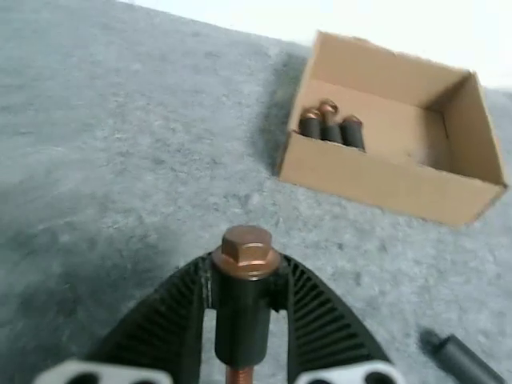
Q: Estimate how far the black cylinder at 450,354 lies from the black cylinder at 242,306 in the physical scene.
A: 153 mm.
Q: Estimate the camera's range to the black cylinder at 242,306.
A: 103 mm.
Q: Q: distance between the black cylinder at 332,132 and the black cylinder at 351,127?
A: 19 mm.
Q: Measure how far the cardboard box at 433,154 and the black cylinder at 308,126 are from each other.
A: 119 mm.
